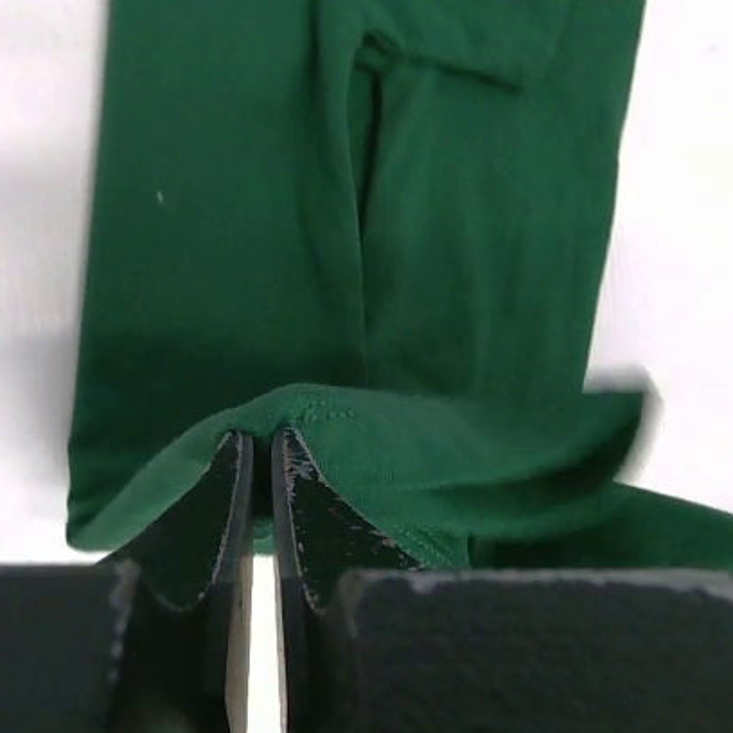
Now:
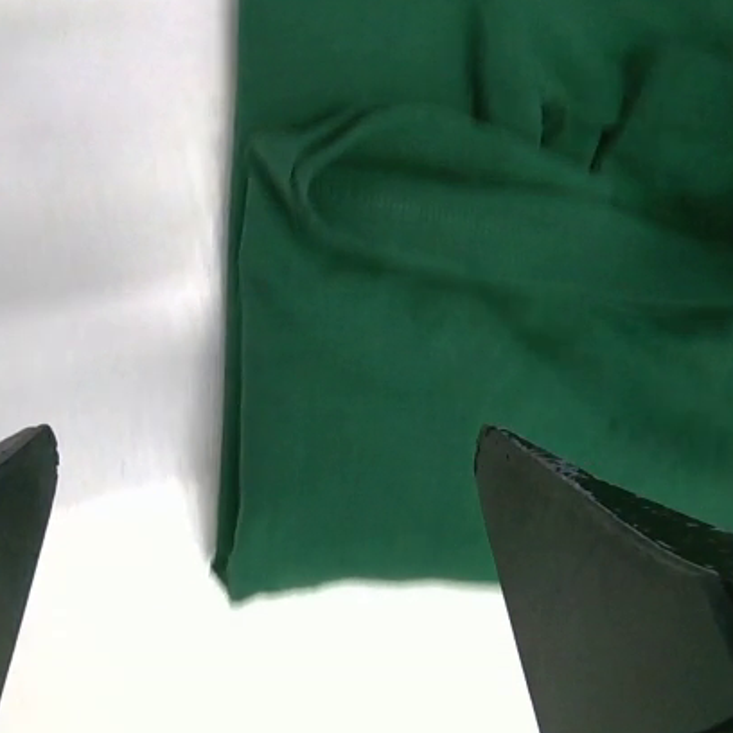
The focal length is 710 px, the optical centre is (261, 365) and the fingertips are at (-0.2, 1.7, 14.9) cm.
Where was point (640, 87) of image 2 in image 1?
[464, 30]
